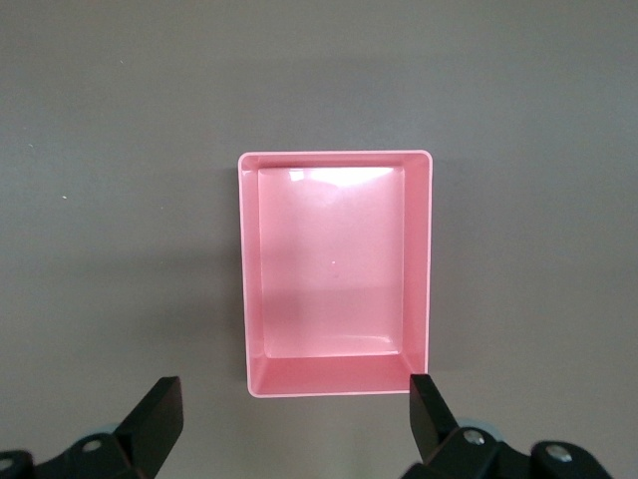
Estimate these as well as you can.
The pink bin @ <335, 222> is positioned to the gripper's right.
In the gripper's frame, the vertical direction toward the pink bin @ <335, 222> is up.
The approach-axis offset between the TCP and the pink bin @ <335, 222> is 42.7 centimeters.
